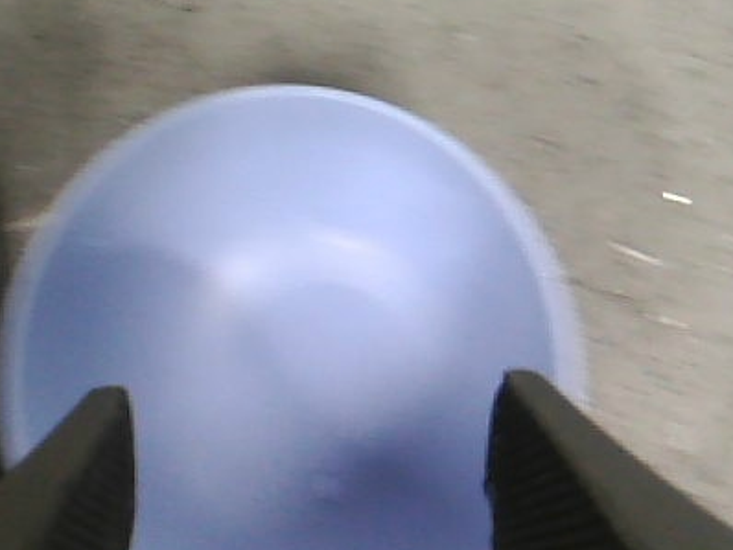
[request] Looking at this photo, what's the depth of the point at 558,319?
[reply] The range from the camera to the point at 558,319 is 24.2 centimetres.
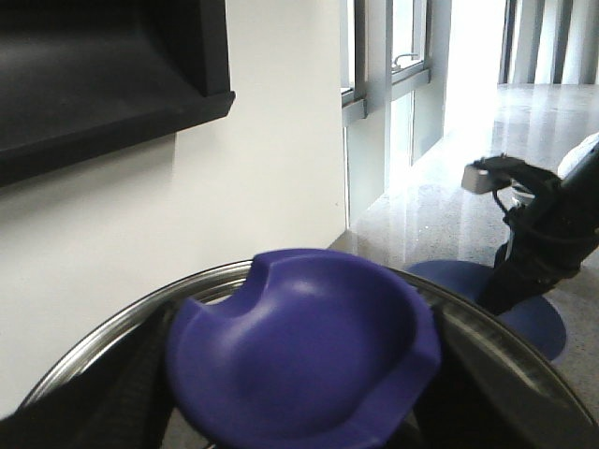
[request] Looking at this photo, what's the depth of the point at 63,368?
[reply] The range from the camera to the point at 63,368 is 15.2 centimetres.
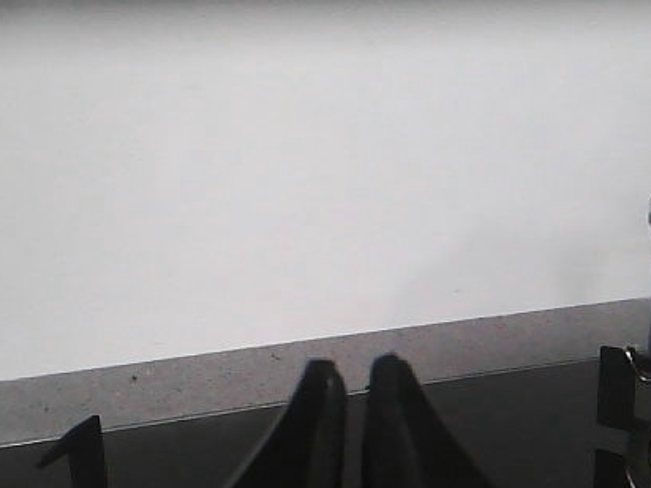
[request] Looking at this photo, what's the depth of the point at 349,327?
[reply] The range from the camera to the point at 349,327 is 62.2 centimetres.
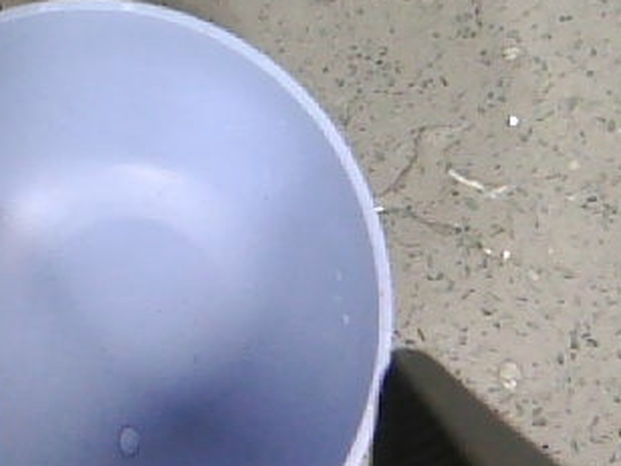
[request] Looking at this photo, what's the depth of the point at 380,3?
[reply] The range from the camera to the point at 380,3 is 31.5 centimetres.
